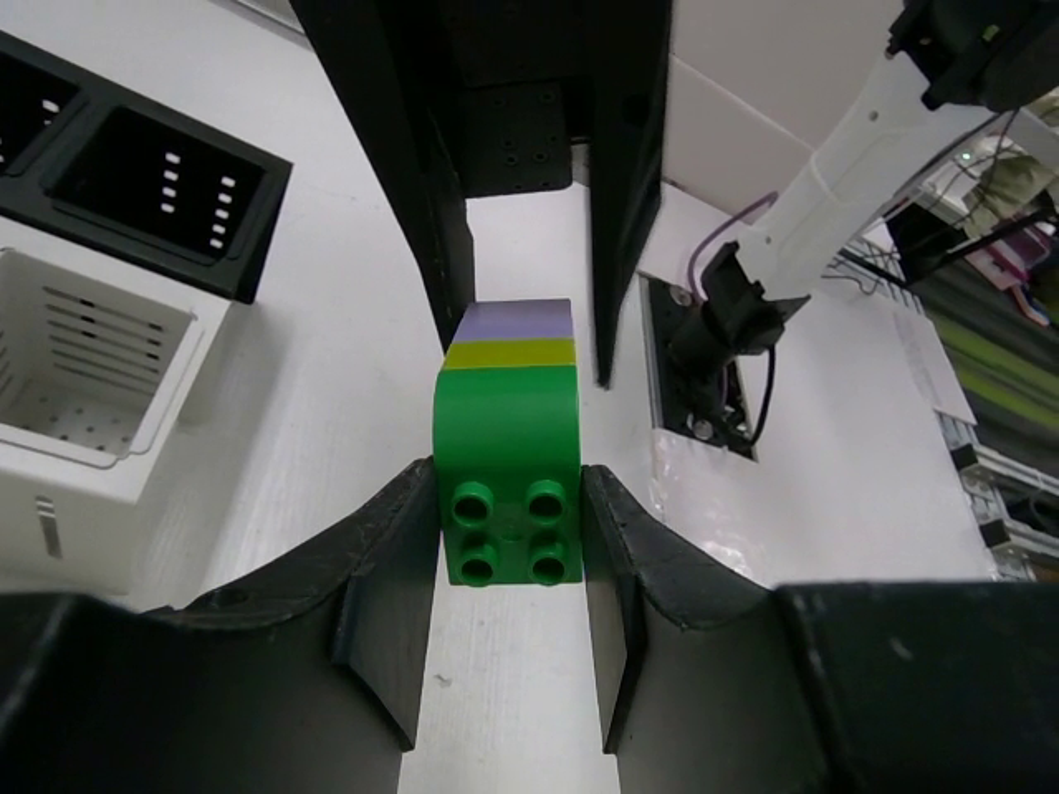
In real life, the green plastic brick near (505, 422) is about 0.049 meters long.
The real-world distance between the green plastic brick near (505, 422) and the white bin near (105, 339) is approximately 0.268 meters.
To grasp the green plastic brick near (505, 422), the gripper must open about 0.030 meters.
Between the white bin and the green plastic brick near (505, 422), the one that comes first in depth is the green plastic brick.
